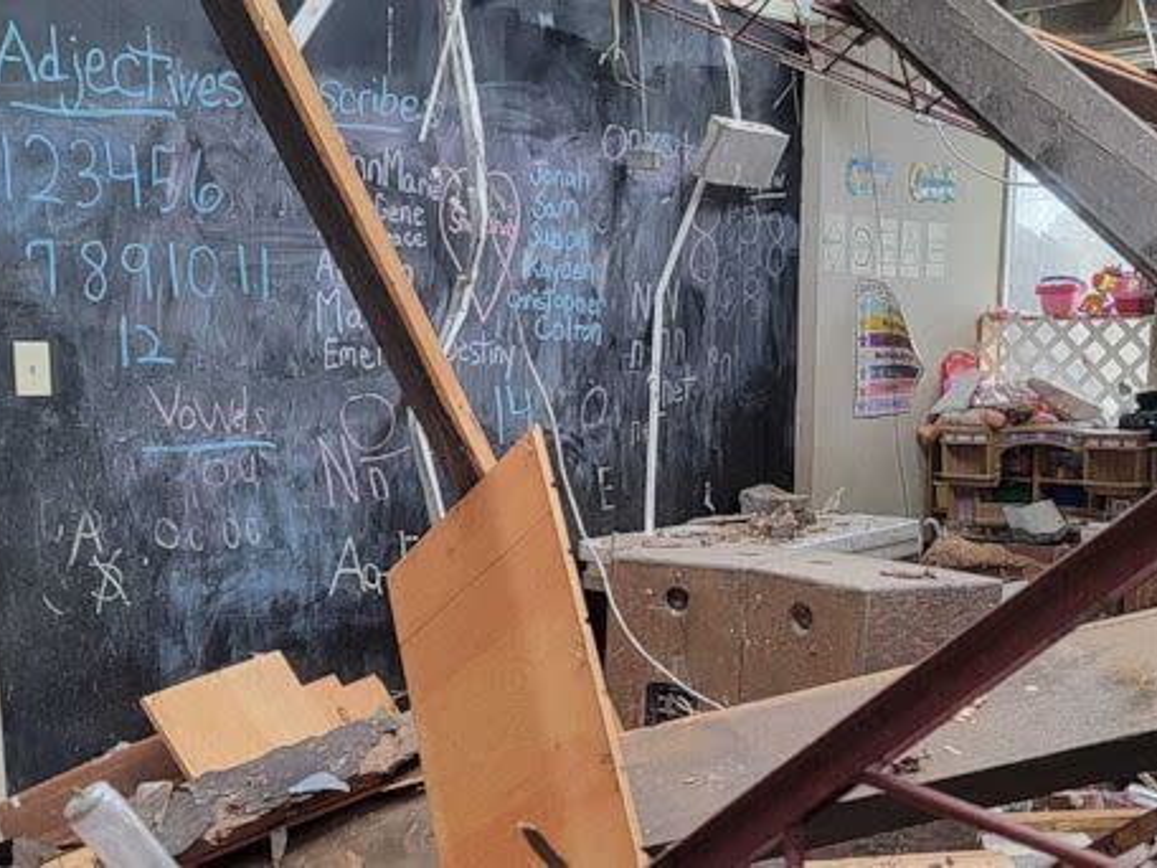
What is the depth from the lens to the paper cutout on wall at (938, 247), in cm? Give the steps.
Edges: (938, 222), (936, 279)
Physical span across the view ≈ 26.7 cm
Apparent span = √((938 − 936)² + (279 − 222)²) = 57 px
Focal length ≈ 1130 px
Distance from the camera = focal length × physical span / apparent span = 1130 × 26.7 / 57 = 529.3 cm
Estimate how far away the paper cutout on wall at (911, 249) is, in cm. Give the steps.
Edges: (913, 221), (911, 278)
Physical span across the view ≈ 26.6 cm
Apparent span = √((913 − 911)² + (278 − 221)²) = 57 px
Distance from the camera = focal length × physical span / apparent span = 1130 × 26.6 / 57 = 527.3 cm
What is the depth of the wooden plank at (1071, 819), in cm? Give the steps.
Edges: (1001, 815), (1142, 812)
Physical span across the view ≈ 22.2 cm
Apparent span = √((1142 − 1001)² + (815 − 812)²) = 141 px
Distance from the camera = focal length × physical span / apparent span = 1130 × 22.2 / 141 = 177.9 cm
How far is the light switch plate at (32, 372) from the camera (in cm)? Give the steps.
Edges: (32, 340), (32, 397)
Physical span across the view ≈ 13.1 cm
Apparent span = 397 − 340 = 57 px
Distance from the camera = focal length × physical span / apparent span = 1130 × 13.1 / 57 = 259.7 cm
